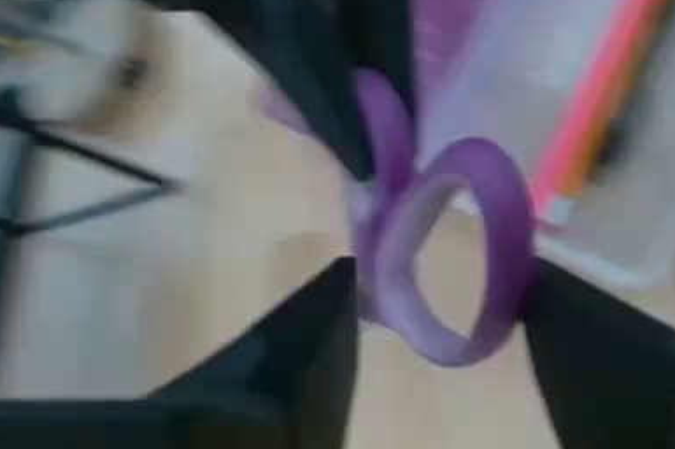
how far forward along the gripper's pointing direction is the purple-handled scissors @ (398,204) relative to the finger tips About 27 millimeters.
